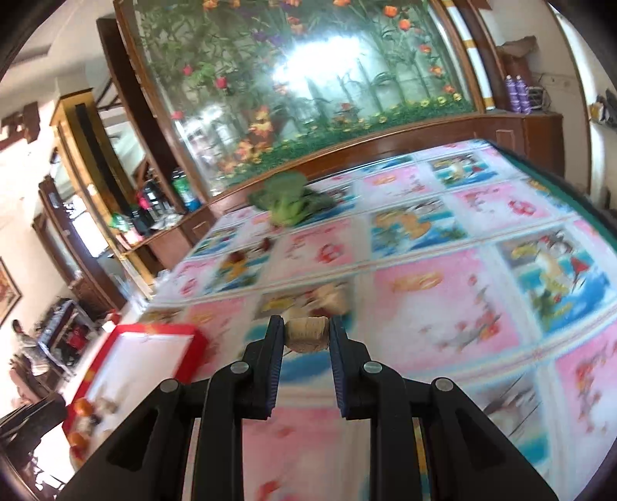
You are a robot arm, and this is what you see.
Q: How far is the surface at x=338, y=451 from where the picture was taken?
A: About 12.3 cm.
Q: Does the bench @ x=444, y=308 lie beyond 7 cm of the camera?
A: Yes.
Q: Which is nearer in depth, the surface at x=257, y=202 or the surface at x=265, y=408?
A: The surface at x=265, y=408.
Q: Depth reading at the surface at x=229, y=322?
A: About 29.3 cm.
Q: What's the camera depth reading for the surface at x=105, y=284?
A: About 265.3 cm.
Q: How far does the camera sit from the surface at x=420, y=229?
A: About 28.4 cm.
